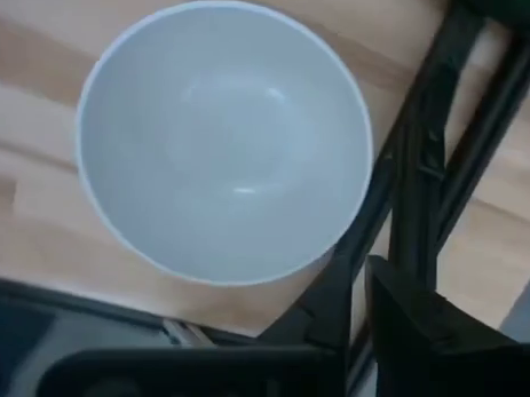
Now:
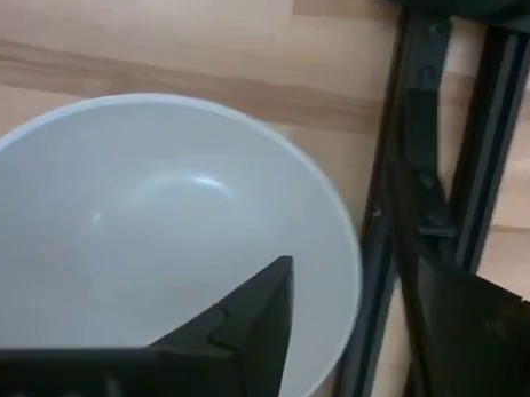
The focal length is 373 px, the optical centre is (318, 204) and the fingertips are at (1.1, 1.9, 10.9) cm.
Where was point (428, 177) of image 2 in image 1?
[435, 134]
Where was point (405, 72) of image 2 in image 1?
[440, 51]
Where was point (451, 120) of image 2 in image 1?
[465, 103]
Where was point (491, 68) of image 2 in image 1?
[507, 68]
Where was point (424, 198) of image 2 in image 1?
[428, 146]
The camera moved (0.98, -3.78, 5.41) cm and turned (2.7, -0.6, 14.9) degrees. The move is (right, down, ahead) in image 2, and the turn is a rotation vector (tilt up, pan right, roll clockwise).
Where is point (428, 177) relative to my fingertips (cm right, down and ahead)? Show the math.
In image 1: (435, 134)
Lens distortion: small
Without the rotation = (435, 134) rotated by (-2.7, 0.6, -14.9) degrees = (419, 124)
Parallax in y = 124 - 177 = -53 px
Pixels from centre = 124 - 204 = -80 px
Depth = (focal length × move down - pixels from centre × move ahead) / parallax = (373 × (-3.78) - (-80) × 5.41) / (-53) = (-1409.94 - (-432.8)) / (-53) = -977.14 / (-53) = 18.4 cm
Right of the camera = (x - centre x) × depth / focal length = (428 - 318) × 18.4 / 373 = 5.4 cm
Down from the camera = (y - centre y) × depth / focal length = (177 - 204) × 18.4 / 373 = -1.3 cm
Offset = (right, down, depth) - fingertips = (5.4, -1.3, 18.4) - (1.1, 1.9, 10.9) = (4.3, -3.2, 7.5) cm
Is that point where the fingertips would close? no
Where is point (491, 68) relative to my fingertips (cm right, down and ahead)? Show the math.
In image 1: (507, 68)
Lens distortion: small
Without the rotation = (507, 68) rotated by (-2.7, 0.6, -14.9) degrees = (470, 43)
Parallax in y = 43 - 68 = -25 px
Pixels from centre = 43 - 204 = -161 px
Depth = (focal length × move down - pixels from centre × move ahead) / parallax = (373 × (-3.78) - (-161) × 5.41) / (-25) = (-1409.94 - (-871.01)) / (-25) = -538.93 / (-25) = 21.6 cm
Right of the camera = (x - centre x) × depth / focal length = (491 - 318) × 21.6 / 373 = 10.0 cm
Down from the camera = (y - centre y) × depth / focal length = (68 - 204) × 21.6 / 373 = -7.9 cm
Offset = (right, down, depth) - fingertips = (10.0, -7.9, 21.6) - (1.1, 1.9, 10.9) = (8.9, -9.8, 10.7) cm
Is that point where the fingertips would close? no
